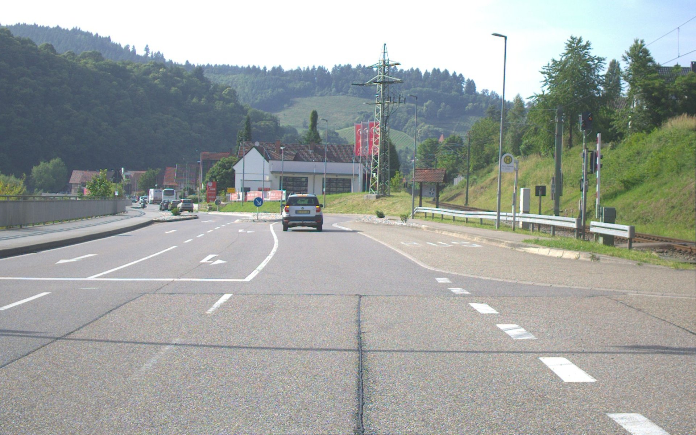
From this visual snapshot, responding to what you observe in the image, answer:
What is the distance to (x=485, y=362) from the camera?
1150 centimetres

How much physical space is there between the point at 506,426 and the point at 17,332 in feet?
22.9

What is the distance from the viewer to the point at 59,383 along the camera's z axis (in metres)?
9.97

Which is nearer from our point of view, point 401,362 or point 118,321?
point 401,362

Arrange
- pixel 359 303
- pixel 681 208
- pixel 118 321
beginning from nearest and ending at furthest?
pixel 118 321, pixel 359 303, pixel 681 208

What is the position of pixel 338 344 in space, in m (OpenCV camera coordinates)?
(-0.08, 1.36, 12.89)

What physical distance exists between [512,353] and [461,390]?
2407mm

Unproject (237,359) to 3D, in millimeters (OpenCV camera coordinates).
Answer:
(-1014, 1357, 11612)

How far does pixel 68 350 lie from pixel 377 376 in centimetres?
320

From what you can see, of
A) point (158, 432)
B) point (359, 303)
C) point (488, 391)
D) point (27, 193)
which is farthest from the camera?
point (27, 193)

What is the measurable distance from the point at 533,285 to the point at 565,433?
1363 cm

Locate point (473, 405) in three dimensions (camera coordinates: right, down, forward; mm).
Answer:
(952, 1423, 9226)

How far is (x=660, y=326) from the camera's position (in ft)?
48.4

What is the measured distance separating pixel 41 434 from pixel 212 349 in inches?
175

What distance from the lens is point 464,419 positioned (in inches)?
339

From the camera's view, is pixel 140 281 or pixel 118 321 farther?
pixel 140 281

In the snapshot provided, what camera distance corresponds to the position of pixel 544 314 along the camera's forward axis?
53.0 ft

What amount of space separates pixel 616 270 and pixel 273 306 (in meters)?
10.7

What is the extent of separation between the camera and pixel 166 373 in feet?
34.6

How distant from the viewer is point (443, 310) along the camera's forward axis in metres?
16.8

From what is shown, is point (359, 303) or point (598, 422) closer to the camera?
point (598, 422)

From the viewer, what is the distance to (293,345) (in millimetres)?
12685

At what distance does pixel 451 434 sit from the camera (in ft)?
26.5
